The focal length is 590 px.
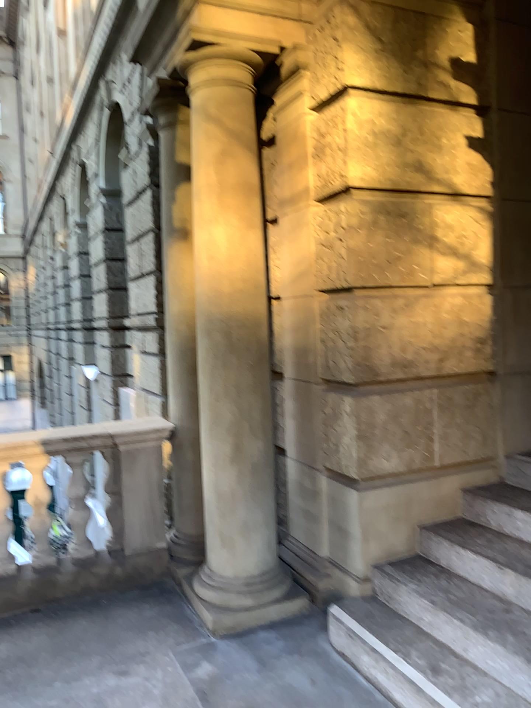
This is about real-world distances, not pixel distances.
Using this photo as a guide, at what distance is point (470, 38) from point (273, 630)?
344 cm

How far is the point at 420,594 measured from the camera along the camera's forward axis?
2.72m

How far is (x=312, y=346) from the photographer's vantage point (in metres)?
3.37

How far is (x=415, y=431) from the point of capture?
129 inches

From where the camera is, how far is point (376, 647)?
100 inches

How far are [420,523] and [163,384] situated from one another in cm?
180

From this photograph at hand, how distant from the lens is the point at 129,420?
378cm

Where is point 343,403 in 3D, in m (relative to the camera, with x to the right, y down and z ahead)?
(0.41, 0.30, 3.08)

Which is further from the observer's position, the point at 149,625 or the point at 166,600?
the point at 166,600

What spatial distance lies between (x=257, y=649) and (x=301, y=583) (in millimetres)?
545

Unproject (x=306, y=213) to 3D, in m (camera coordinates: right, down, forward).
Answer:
(0.24, -0.76, 3.34)

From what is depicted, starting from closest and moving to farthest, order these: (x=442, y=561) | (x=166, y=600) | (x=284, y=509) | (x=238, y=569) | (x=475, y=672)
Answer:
(x=475, y=672) → (x=442, y=561) → (x=238, y=569) → (x=166, y=600) → (x=284, y=509)

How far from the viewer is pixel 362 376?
10.2ft

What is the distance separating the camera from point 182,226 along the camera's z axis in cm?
376

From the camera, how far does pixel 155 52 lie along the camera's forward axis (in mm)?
3684

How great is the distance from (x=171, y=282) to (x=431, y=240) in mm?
1649

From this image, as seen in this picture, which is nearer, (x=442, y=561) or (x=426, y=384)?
(x=442, y=561)

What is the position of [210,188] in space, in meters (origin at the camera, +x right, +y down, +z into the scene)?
(-0.29, -0.85, 3.13)

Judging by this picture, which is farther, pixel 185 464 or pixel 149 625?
pixel 185 464

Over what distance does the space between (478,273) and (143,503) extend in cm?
249

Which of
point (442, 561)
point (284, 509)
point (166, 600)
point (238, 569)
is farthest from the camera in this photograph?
point (284, 509)

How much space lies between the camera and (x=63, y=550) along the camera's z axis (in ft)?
11.7

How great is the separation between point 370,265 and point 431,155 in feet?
2.45
